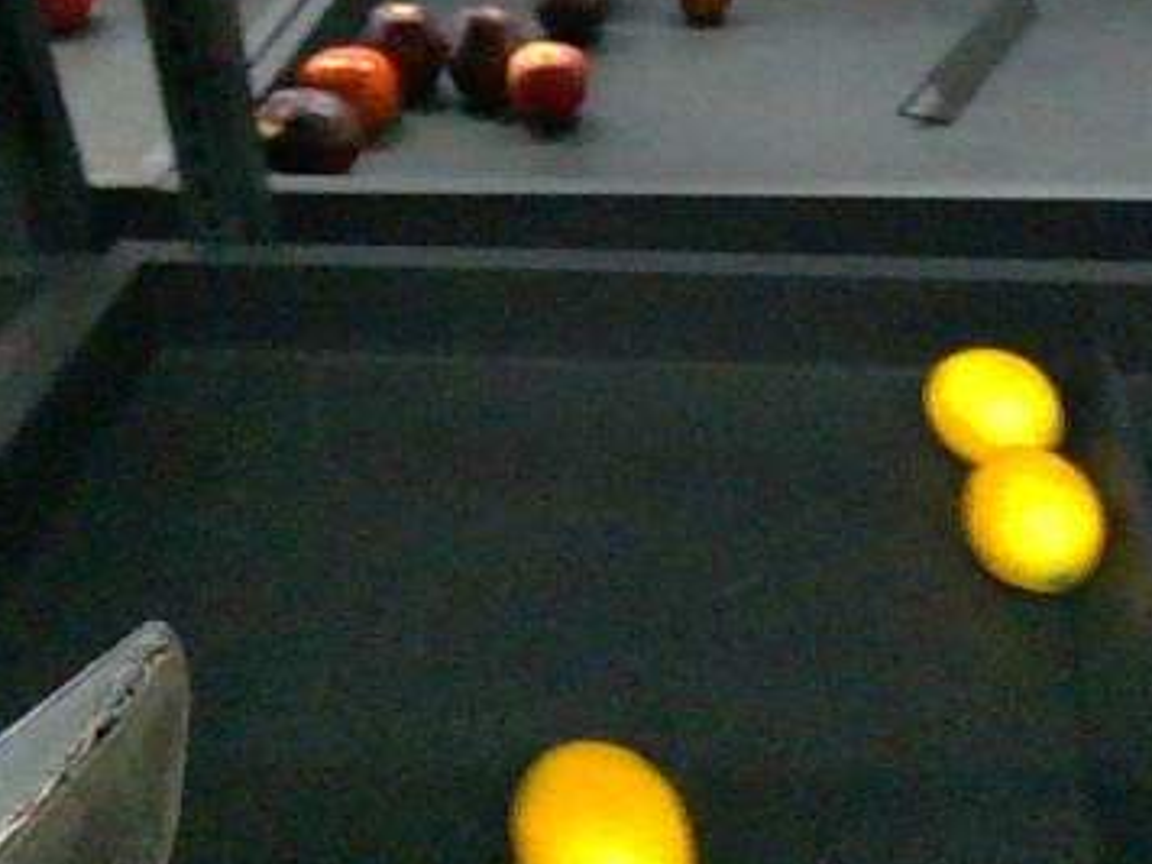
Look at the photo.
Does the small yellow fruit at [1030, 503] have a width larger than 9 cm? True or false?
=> False.
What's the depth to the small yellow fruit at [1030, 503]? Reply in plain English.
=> Roughly 66.7 cm.
